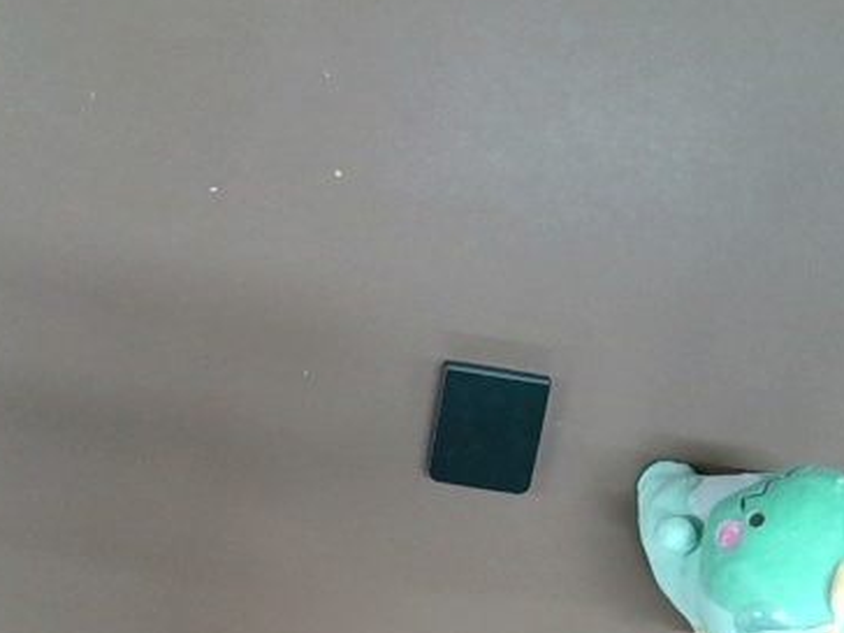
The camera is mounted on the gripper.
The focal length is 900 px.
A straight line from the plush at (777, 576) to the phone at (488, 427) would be 216 mm long.
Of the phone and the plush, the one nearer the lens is the plush.
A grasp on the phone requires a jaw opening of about 74 mm.
